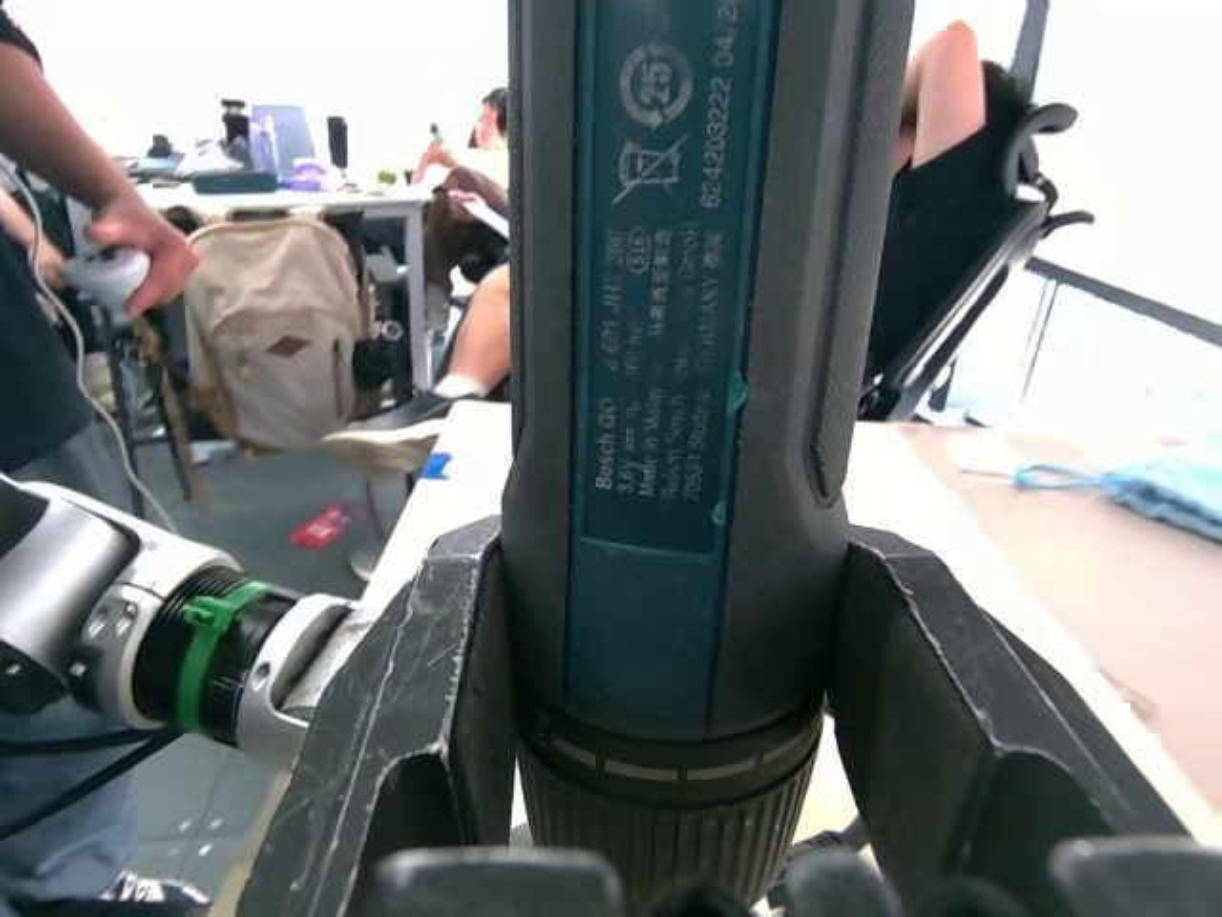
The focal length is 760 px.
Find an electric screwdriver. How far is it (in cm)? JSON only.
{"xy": [701, 148], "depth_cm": 6.0}
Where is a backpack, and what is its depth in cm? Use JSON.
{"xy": [277, 352], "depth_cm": 121.1}
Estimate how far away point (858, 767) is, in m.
0.08
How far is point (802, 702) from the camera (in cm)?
8.3
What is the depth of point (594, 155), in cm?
6.2
